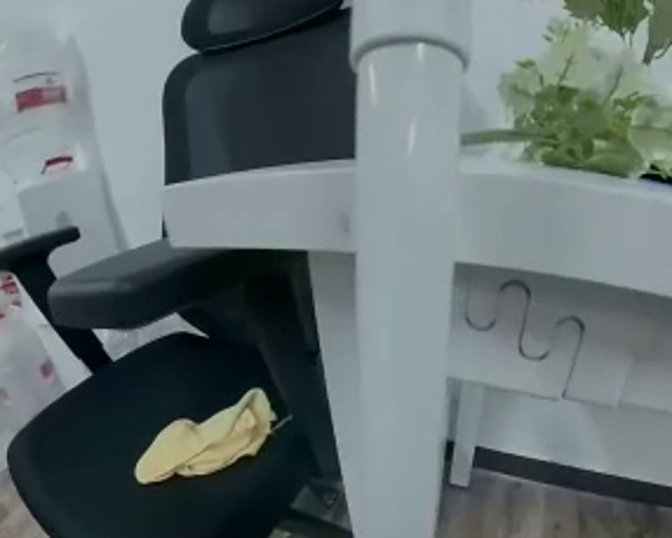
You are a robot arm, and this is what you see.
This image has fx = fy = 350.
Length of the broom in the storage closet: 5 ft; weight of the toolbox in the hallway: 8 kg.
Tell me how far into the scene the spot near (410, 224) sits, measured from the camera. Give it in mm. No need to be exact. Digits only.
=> 74
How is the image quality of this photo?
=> The scene is evenly lit, but the picture is somewhat soft and low in detail.
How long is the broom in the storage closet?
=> 5 ft
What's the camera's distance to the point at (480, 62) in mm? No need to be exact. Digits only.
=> 573
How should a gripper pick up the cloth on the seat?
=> Pinch a raised fold of the soft fabric and lift it gently straight up.
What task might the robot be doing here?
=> It may be tidying up by picking up the cloth left on the chair, though no action is clearly under way.
